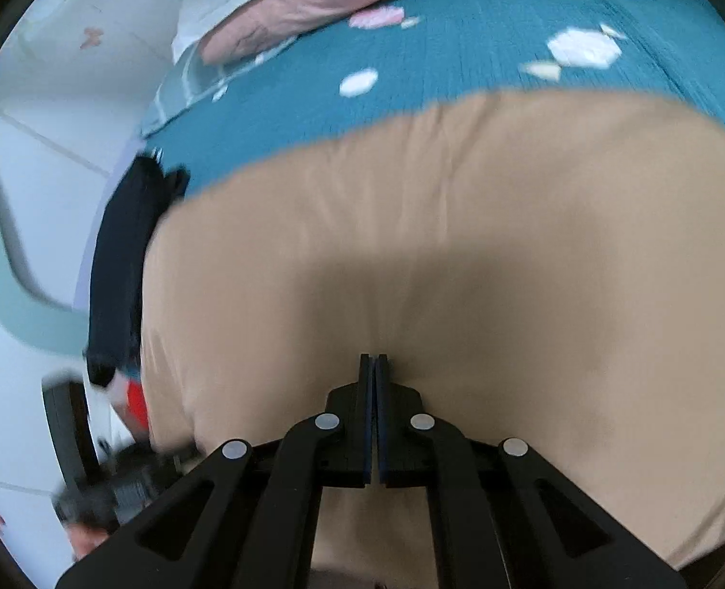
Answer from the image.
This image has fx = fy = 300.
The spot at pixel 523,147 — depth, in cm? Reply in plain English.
The spot at pixel 523,147 sits 11.7 centimeters from the camera.
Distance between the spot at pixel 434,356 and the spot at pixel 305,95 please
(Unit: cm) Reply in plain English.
As the crow flies, the spot at pixel 434,356 to the spot at pixel 305,95 is 29.9 centimeters.
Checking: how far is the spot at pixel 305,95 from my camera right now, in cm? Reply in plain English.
The z-distance from the camera to the spot at pixel 305,95 is 26.5 centimeters.
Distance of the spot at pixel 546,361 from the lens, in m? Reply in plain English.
The z-distance from the camera to the spot at pixel 546,361 is 0.097 meters.
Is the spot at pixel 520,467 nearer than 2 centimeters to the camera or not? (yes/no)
No.
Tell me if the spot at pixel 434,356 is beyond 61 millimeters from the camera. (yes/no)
Yes.
